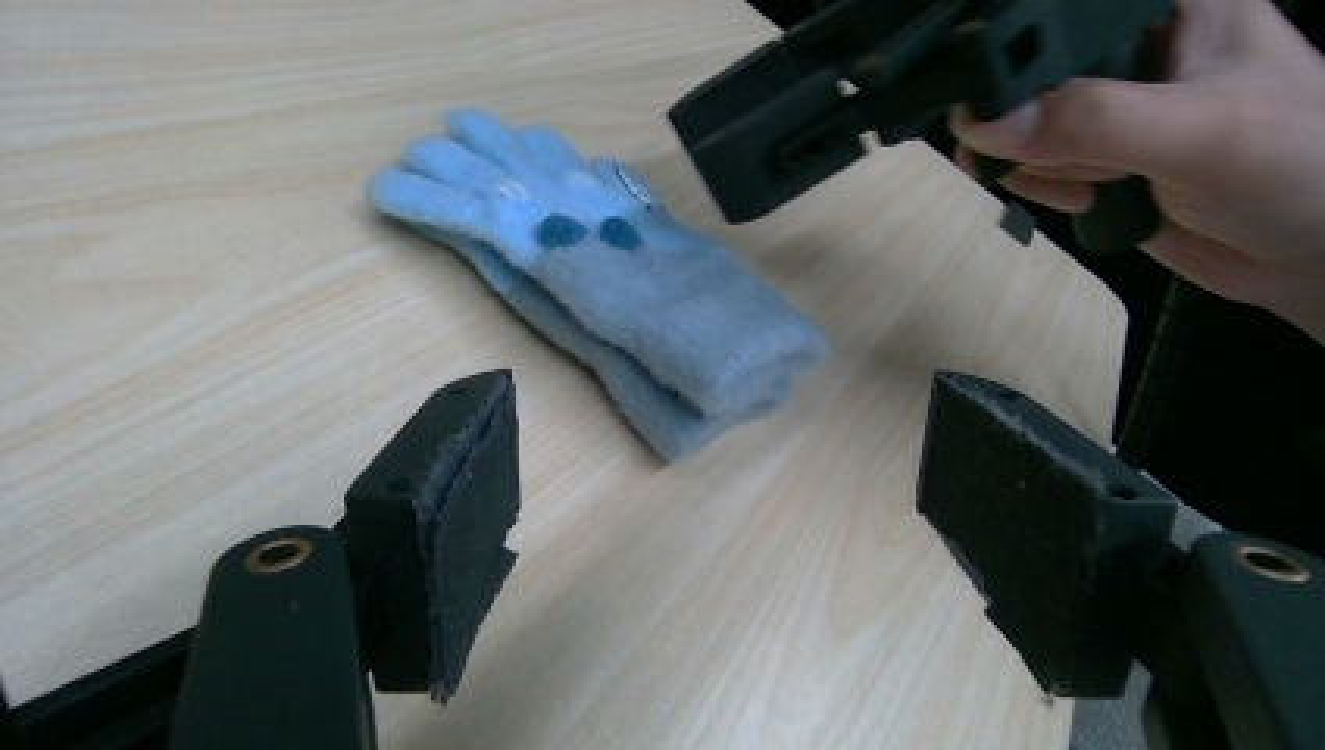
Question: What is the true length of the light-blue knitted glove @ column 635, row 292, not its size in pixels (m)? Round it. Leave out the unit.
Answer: 0.13

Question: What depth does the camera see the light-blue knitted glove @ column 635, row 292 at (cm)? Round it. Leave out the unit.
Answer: 18

